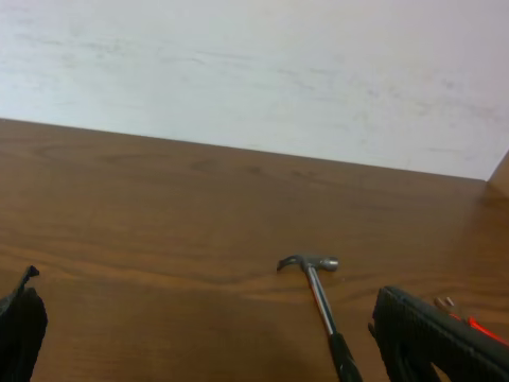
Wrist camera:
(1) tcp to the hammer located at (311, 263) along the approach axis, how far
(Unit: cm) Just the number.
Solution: 23.0
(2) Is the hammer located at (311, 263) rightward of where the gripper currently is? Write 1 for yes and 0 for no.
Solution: 1
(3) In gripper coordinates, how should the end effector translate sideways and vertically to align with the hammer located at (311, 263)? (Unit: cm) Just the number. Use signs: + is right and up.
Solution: [11.1, -15.4]
